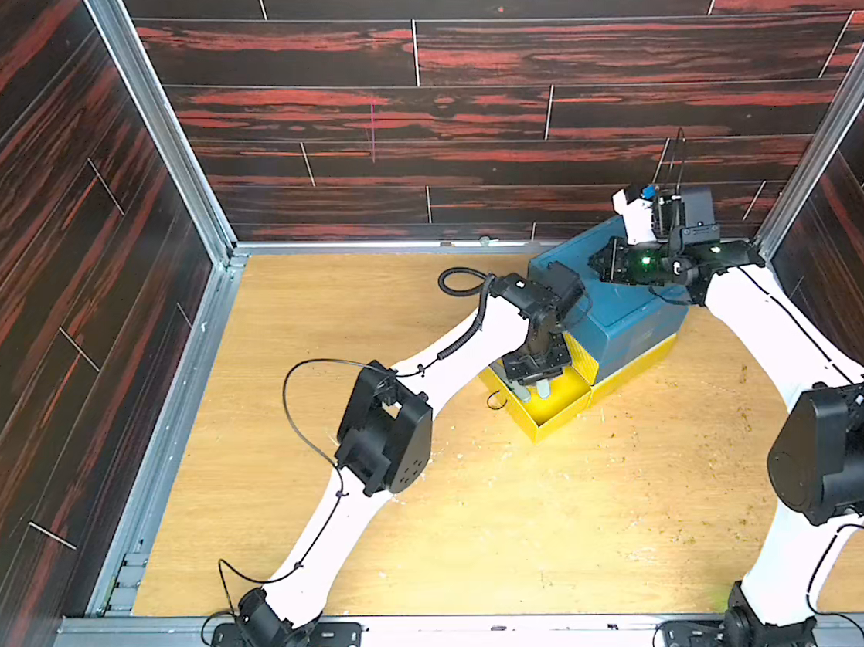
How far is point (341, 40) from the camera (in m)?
0.895
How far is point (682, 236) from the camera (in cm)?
70.4
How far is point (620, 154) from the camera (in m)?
1.071
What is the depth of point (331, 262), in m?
1.214
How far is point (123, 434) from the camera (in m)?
0.923
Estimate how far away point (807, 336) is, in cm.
55.0
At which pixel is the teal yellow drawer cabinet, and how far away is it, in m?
(621, 324), 0.825 m
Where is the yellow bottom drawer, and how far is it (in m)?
(570, 393), 0.994 m
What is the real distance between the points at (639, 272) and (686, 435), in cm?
34.2
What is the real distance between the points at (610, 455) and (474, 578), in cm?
29.3
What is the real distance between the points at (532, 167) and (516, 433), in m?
0.506
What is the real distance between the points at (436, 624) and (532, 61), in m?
0.865
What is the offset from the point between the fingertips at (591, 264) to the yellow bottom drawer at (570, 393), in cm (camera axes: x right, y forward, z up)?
-1.9, 8.3, -22.1
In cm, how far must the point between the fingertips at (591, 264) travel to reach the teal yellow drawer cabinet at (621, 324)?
13.0
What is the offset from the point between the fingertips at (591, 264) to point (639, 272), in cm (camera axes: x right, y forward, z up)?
4.0, -12.2, -1.9
